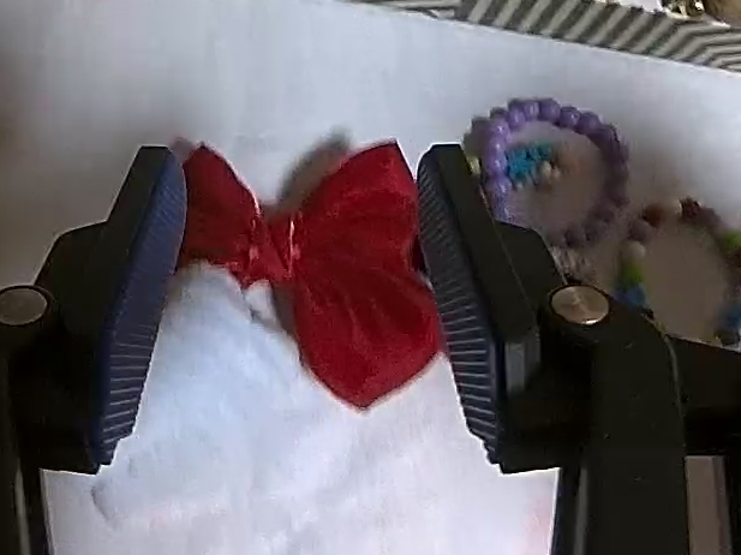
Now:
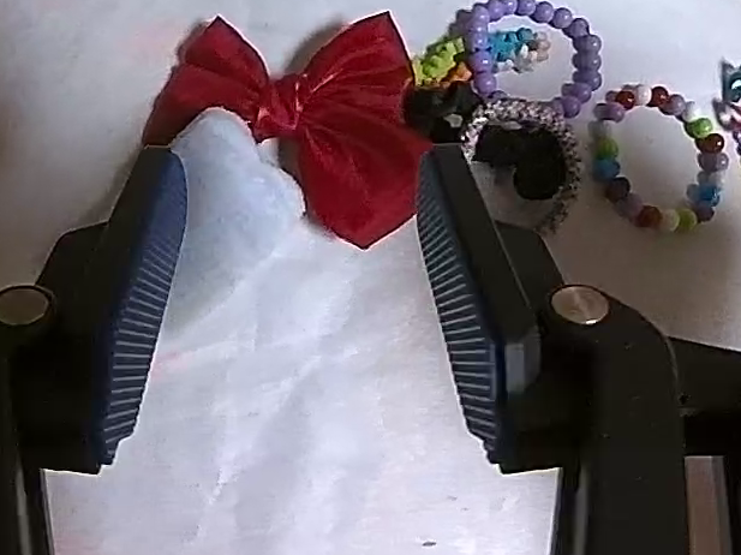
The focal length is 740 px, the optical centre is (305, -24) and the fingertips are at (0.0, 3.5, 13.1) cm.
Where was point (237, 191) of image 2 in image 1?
[227, 361]
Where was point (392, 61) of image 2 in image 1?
[399, 200]
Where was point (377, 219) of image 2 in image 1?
[379, 377]
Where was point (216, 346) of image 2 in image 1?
[210, 499]
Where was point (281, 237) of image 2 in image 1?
[276, 399]
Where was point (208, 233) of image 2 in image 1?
[197, 401]
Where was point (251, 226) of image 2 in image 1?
[243, 397]
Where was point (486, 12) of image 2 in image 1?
[505, 121]
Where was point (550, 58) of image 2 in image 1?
[574, 175]
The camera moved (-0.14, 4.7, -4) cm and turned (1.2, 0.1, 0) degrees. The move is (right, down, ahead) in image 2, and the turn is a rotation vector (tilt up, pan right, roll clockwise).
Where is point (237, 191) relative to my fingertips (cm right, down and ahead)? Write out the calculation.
Same point in image 1: (227, 361)
Lens distortion: too large to triangulate
Depth: about 22.9 cm
Right of the camera: about -2.2 cm
Down from the camera: about 6.9 cm
Offset = (right, down, depth) - fingertips = (-2.2, 6.9, 22.9) - (0.0, 3.5, 13.1) = (-2.2, 3.4, 9.8) cm
Between the fingers? no
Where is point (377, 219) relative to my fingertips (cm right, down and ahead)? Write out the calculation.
Same point in image 1: (379, 377)
Lens distortion: too large to triangulate
Depth: about 24.2 cm
Right of the camera: about 2.5 cm
Down from the camera: about 8.3 cm
Offset = (right, down, depth) - fingertips = (2.5, 8.3, 24.2) - (0.0, 3.5, 13.1) = (2.5, 4.8, 11.1) cm
Between the fingers? no
